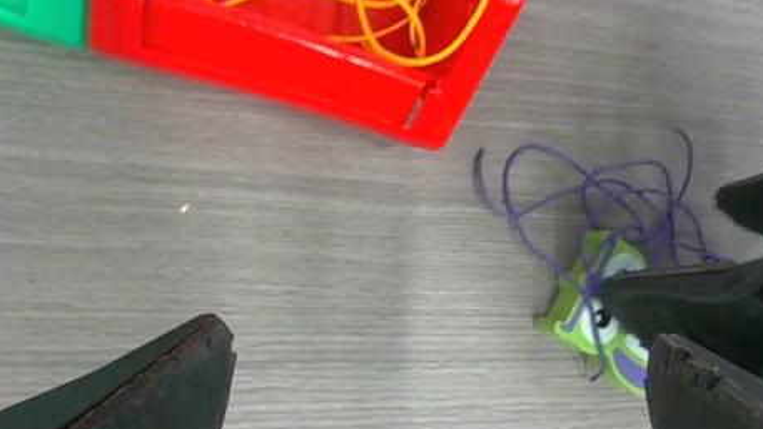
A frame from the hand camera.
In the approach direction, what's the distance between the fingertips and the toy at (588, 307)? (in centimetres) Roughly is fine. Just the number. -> 9
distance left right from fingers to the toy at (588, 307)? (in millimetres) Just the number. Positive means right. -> +58
